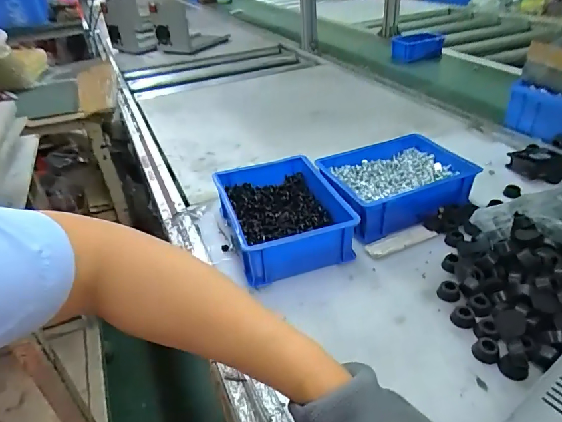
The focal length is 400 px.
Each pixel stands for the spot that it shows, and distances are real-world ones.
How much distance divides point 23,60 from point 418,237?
4.130 feet

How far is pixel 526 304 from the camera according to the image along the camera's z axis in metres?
0.40

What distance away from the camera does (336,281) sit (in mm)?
480

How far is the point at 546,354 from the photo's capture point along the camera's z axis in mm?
363

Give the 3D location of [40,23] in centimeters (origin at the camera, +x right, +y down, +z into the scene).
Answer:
(-117.0, -91.2, 200.6)

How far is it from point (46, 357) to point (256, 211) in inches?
18.07

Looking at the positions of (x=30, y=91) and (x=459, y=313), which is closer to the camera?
(x=459, y=313)

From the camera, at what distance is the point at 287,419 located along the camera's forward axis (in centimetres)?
34.7

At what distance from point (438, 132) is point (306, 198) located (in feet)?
1.34

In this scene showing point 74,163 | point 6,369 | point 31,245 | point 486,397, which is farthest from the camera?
point 74,163

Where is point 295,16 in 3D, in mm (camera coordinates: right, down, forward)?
(78, -1018, 2137)

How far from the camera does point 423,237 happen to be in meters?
0.54

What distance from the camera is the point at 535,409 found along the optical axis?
310 millimetres

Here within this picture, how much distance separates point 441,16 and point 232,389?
2.07m

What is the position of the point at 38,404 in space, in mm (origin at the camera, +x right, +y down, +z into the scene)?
(-619, 495, 1034)

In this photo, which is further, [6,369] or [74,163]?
[74,163]

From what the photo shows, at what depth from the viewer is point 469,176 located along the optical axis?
0.55 metres

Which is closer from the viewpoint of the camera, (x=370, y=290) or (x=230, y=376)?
(x=230, y=376)

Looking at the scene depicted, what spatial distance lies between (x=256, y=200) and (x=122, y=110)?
0.61m

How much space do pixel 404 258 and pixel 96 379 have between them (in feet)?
3.30

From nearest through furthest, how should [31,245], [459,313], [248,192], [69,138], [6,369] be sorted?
1. [31,245]
2. [459,313]
3. [248,192]
4. [6,369]
5. [69,138]

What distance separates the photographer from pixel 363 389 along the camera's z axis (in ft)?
0.81

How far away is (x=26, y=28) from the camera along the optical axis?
6.570ft
